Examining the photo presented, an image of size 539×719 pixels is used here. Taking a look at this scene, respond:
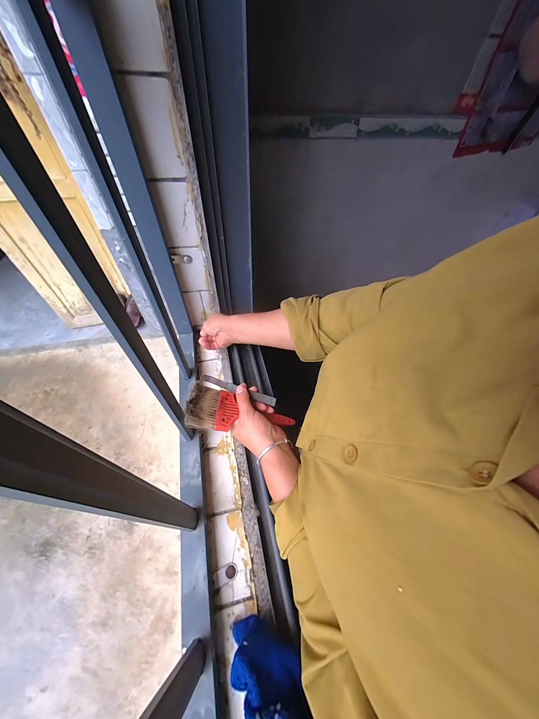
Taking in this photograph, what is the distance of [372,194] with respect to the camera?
3.694 ft

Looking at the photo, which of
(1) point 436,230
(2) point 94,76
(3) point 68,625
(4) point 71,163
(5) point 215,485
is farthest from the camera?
(1) point 436,230

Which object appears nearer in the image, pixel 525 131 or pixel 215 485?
pixel 215 485

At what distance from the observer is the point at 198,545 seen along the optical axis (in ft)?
1.05

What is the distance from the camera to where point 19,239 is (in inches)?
53.35

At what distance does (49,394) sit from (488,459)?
7.045ft

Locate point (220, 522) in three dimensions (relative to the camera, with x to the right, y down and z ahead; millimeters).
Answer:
(-75, 249, 359)

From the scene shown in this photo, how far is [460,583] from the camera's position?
0.416ft

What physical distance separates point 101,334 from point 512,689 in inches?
89.24

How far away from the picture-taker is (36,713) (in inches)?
31.41

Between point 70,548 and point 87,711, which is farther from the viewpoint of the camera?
point 70,548

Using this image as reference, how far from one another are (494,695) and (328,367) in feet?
0.69

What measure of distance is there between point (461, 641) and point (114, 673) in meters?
1.43

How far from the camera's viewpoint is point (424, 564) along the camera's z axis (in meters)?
0.14

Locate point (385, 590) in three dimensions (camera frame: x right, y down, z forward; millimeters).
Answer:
(73, 145, 147)

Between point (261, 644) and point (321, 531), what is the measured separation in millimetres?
157

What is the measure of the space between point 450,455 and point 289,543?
216 mm

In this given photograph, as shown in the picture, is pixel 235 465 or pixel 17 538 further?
pixel 17 538

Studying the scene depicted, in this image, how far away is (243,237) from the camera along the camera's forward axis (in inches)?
17.05

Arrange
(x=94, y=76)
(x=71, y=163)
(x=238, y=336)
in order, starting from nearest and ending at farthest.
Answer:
(x=94, y=76) → (x=238, y=336) → (x=71, y=163)

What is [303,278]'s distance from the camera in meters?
1.43

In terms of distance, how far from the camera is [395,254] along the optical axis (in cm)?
139.6

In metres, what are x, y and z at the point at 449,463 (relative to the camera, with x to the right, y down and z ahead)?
(0.113, 0.066, 0.148)
